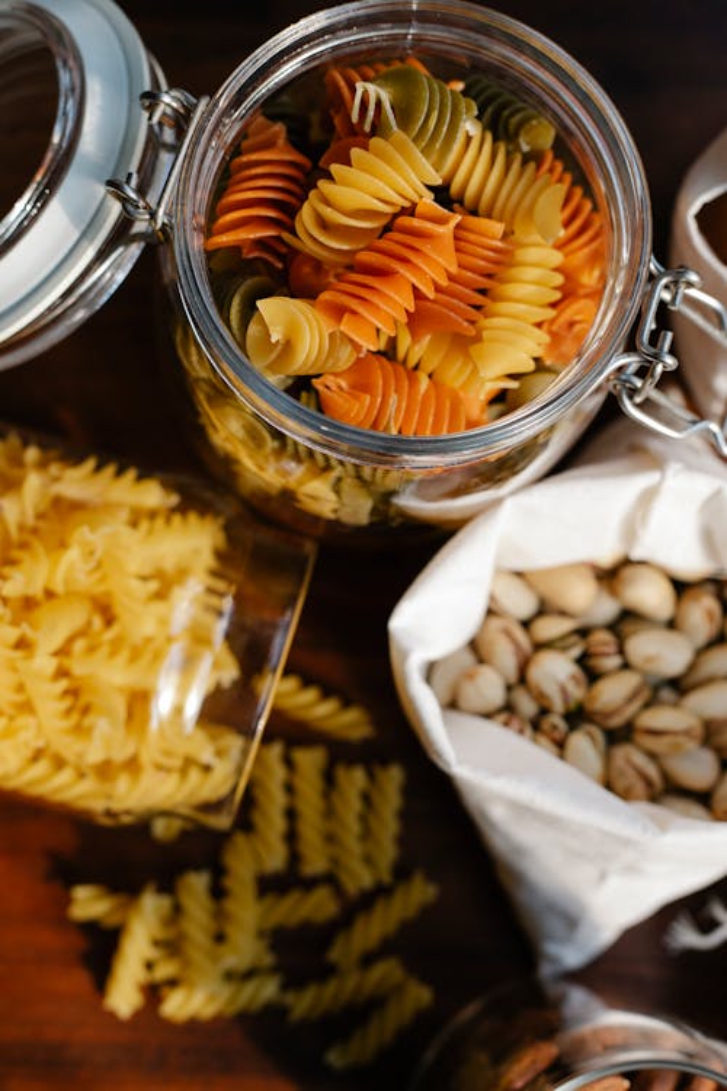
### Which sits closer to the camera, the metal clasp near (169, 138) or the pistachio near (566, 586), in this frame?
the metal clasp

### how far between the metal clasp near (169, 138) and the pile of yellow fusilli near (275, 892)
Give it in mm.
207 mm

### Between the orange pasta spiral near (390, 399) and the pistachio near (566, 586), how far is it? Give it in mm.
105 mm

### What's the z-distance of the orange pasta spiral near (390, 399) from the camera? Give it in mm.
392 mm

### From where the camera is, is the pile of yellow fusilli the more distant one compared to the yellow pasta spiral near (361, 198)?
yes

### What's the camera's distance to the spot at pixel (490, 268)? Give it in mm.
397 mm

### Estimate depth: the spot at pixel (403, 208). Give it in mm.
396 mm

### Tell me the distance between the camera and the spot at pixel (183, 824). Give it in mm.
489 mm

